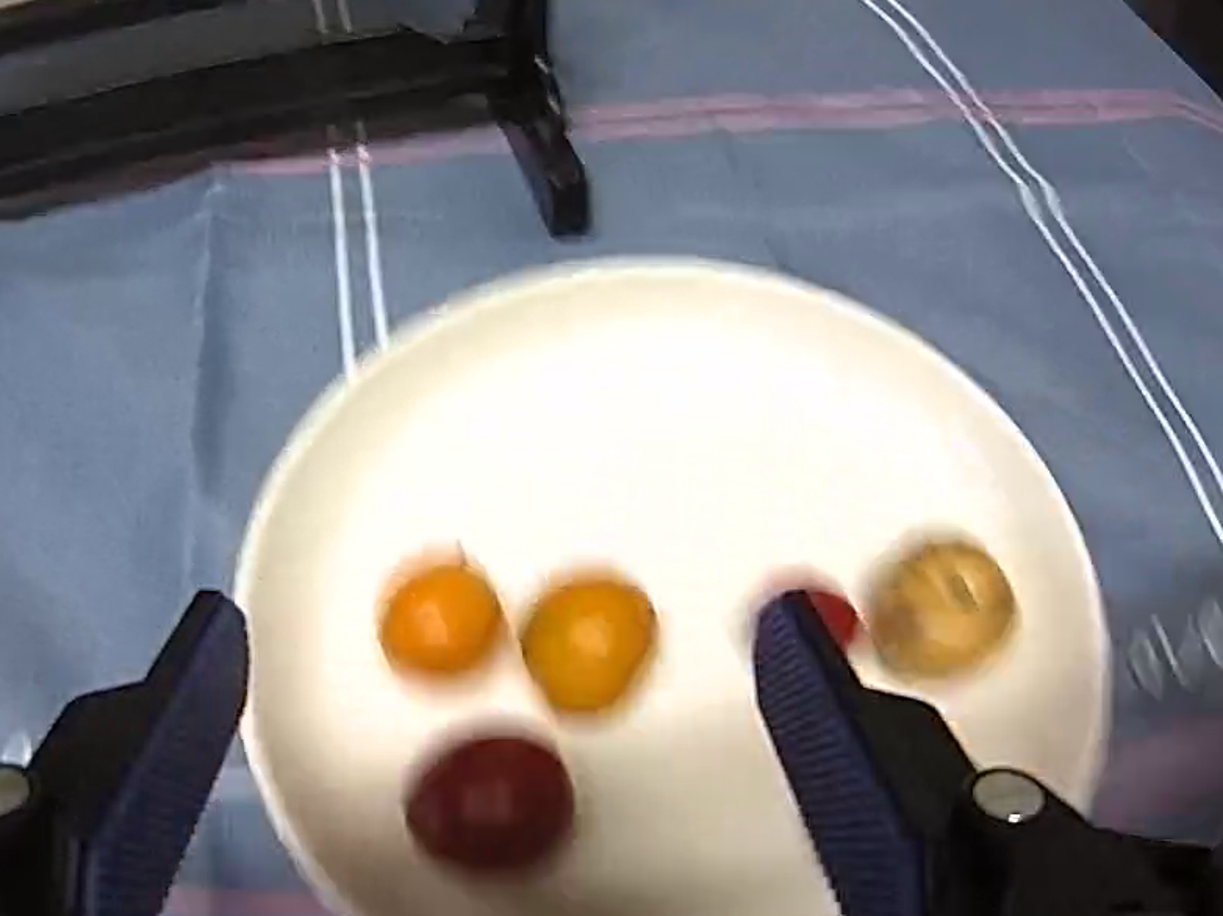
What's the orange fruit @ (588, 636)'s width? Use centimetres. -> Approximately 3.3cm.
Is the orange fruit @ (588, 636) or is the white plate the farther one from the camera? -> The white plate.
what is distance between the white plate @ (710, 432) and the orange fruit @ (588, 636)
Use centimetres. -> Approximately 10.2cm.
